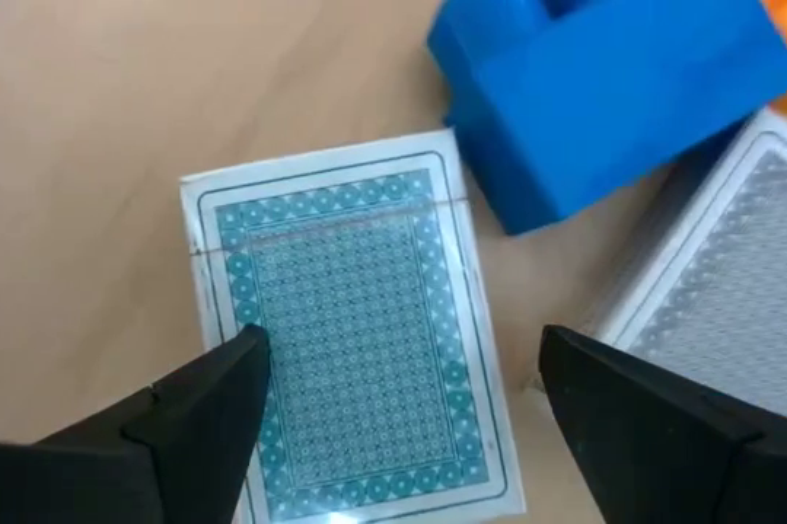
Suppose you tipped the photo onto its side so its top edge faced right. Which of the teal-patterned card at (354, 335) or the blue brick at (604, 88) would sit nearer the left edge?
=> The teal-patterned card.
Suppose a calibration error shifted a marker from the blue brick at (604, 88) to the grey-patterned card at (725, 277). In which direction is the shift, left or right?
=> Right.
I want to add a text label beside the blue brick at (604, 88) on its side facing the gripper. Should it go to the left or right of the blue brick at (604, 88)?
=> Left.
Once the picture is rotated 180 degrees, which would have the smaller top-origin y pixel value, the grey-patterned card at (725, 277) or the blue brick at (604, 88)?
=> The grey-patterned card.
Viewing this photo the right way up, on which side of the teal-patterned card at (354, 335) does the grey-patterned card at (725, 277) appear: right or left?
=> Right.
